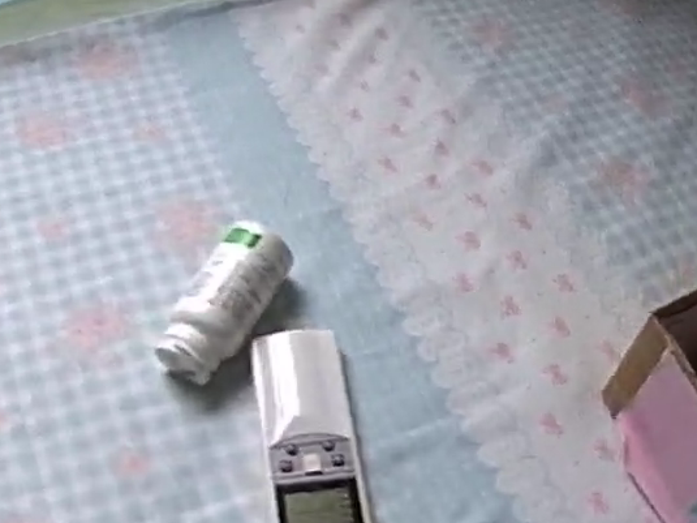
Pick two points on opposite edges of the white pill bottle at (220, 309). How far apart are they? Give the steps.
Real span ≈ 11.1 cm
Endpoints: (174, 379), (269, 235)
Span in the image = √((269 - 174)² + (379 - 235)²) = 173 px
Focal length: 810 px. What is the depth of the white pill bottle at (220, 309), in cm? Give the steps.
Distance from the camera = focal length × real span / span in the image = 810 × 11.1 / 173 = 52.0 cm
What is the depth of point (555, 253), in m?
0.593
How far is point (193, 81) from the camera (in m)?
0.671
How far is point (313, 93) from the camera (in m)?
0.673
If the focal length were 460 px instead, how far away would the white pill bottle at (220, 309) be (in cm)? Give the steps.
Distance from the camera = focal length × real span / span in the image = 460 × 11.1 / 173 = 29.5 cm
